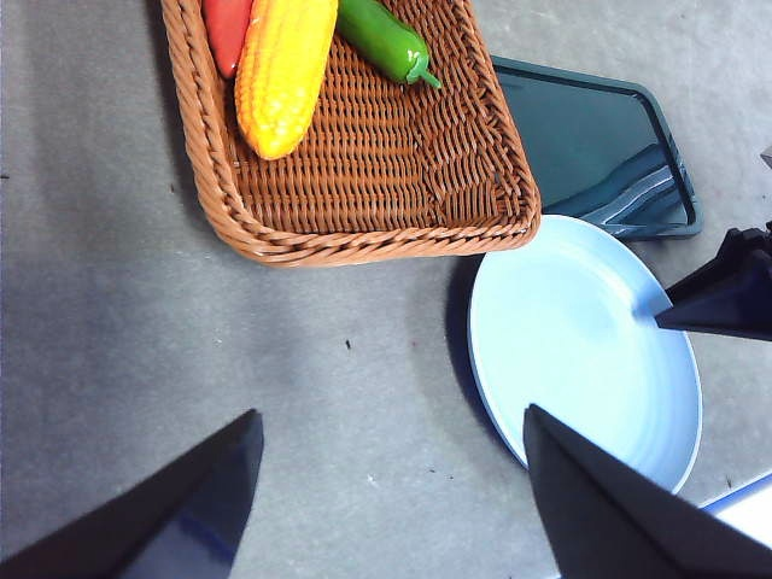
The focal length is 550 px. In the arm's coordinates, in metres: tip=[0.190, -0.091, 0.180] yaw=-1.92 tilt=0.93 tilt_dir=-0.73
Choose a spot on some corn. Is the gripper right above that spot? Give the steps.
Corn: pixel (287, 41)
Spot straight below the gripper: (242, 504)
Gap right in the picture ≈ -0.019 m, after correcting for the viewing angle (in raw pixels, the point is right of the landing spot)
Gap up in the picture ≈ 0.221 m
Picture right, in the arm's axes = (cos(yaw), sin(yaw)) = (cos(-1.92), sin(-1.92)) = (-0.342, -0.940)
Picture up, in the arm's axes = (-sin(yaw), cos(yaw)) = (0.940, -0.342)
Move = gap right × picture right + gap up × picture up = -0.019 × (-0.342, -0.940) + 0.221 × (0.940, -0.342) = (0.214, -0.058) m
Goal = tip + move = (0.190, -0.091) + (0.214, -0.058) = (0.404, -0.149) m
Length of the move = √(0.214² + (-0.058)²) = 0.222 m
Lined up (within 0.02 m)? 0.222 ≥ 0.02, so no
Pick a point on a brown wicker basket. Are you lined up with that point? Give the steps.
Brown wicker basket: pixel (401, 171)
Spot straight below the gripper: (242, 504)
Gap right in the picture ≈ 0.075 m
Gap up in the picture ≈ 0.207 m
Picture right, in the arm's axes = (cos(yaw), sin(yaw)) = (cos(-1.92), sin(-1.92)) = (-0.342, -0.940)
Picture up, in the arm's axes = (-sin(yaw), cos(yaw)) = (0.940, -0.342)
Move = gap right × picture right + gap up × picture up = 0.075 × (-0.342, -0.940) + 0.207 × (0.940, -0.342) = (0.169, -0.141) m
Goal = tip + move = (0.190, -0.091) + (0.169, -0.141) = (0.359, -0.232) m
Length of the move = √(0.169² + (-0.141)²) = 0.220 m
Lined up (within 0.02 m)? 0.220 ≥ 0.02, so no
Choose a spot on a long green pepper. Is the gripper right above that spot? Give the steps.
Long green pepper: pixel (387, 42)
Spot straight below the gripper: (242, 504)
Gap right in the picture ≈ 0.047 m
Gap up in the picture ≈ 0.274 m
Picture right, in the arm's axes = (cos(yaw), sin(yaw)) = (cos(-1.92), sin(-1.92)) = (-0.342, -0.940)
Picture up, in the arm's axes = (-sin(yaw), cos(yaw)) = (0.940, -0.342)
Move = gap right × picture right + gap up × picture up = 0.047 × (-0.342, -0.940) + 0.274 × (0.940, -0.342) = (0.241, -0.138) m
Goal = tip + move = (0.190, -0.091) + (0.241, -0.138) = (0.431, -0.229) m
Length of the move = √(0.241² + (-0.138)²) = 0.278 m
Lined up (within 0.02 m)? 0.278 ≥ 0.02, so no
